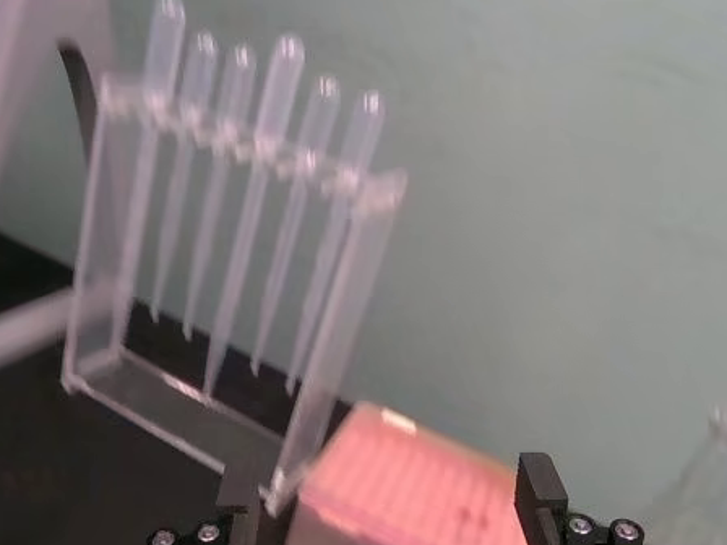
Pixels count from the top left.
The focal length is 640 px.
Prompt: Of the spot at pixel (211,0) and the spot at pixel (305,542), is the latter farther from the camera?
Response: No

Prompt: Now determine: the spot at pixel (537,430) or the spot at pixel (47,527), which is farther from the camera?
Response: The spot at pixel (537,430)

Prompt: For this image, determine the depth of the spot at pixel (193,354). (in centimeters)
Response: About 44.8 centimetres

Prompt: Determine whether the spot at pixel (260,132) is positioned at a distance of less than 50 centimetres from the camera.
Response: Yes

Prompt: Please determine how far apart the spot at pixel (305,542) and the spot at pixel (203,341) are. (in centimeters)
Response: About 20.3 centimetres

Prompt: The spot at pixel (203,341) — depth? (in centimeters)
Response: About 46.7 centimetres

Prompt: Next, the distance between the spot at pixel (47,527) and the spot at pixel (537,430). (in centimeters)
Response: About 56.7 centimetres

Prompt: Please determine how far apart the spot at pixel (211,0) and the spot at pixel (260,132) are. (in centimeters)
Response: About 49.6 centimetres

